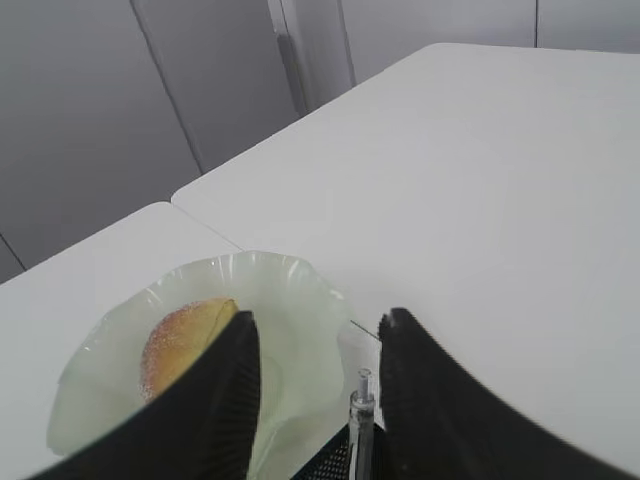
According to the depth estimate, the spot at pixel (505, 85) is 29.6 inches from the camera.
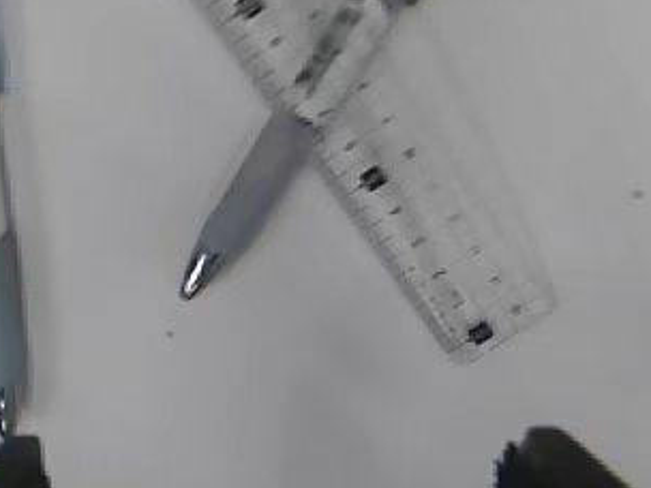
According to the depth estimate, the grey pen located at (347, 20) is 9.5 inches from the camera.
